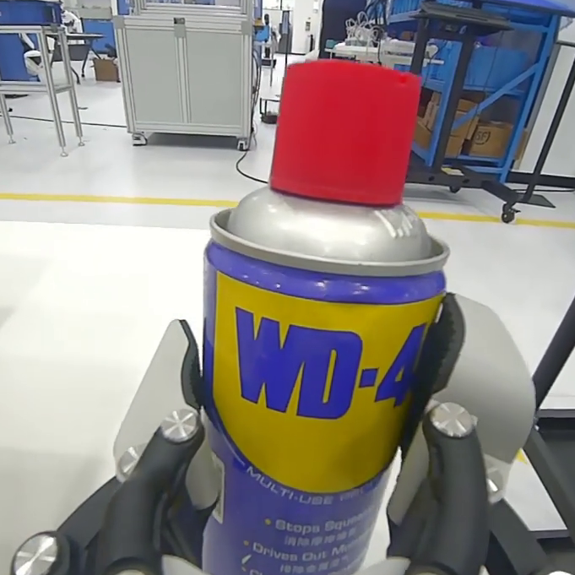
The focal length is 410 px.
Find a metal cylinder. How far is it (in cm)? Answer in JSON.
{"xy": [323, 298], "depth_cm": 8.2}
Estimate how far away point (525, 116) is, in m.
2.559
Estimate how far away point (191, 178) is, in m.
2.523
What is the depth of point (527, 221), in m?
2.299
